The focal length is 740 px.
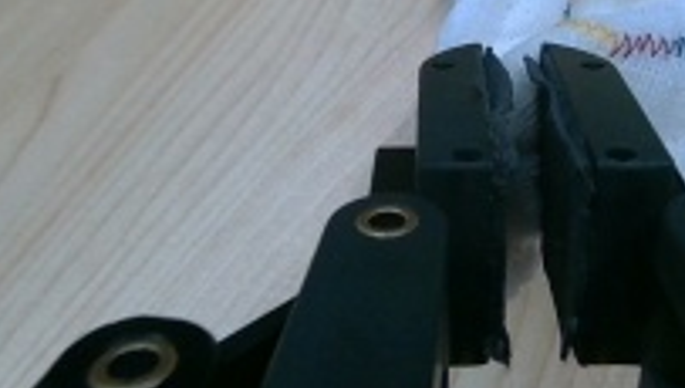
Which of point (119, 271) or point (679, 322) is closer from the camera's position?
point (679, 322)

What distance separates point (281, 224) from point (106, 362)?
11.6 cm

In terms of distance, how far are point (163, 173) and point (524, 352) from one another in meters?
0.100

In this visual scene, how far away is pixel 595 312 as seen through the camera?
84 millimetres

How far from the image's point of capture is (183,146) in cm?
19.8

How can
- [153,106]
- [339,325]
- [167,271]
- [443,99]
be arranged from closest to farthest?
[339,325], [443,99], [167,271], [153,106]

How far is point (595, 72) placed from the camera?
101mm

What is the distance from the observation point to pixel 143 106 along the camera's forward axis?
0.206 m

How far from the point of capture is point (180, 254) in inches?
7.22

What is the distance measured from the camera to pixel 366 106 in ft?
0.632

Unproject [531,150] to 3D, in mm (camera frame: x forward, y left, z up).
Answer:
(115, -31, 7)

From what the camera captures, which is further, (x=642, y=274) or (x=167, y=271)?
(x=167, y=271)

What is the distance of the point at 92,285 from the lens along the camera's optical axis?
0.605 ft

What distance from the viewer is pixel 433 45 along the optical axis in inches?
7.81

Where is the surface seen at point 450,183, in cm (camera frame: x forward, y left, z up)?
(8.3, -1.2, 0.1)

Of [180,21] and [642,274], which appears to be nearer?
[642,274]

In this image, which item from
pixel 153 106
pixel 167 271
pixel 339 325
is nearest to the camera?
pixel 339 325

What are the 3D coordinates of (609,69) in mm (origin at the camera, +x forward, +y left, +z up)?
(103, -39, 18)

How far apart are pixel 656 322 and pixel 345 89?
0.422ft

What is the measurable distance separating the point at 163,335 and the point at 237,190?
12.1cm

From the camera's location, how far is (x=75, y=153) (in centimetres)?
20.3

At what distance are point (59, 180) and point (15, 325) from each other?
1.47 inches

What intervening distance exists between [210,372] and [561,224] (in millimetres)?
49
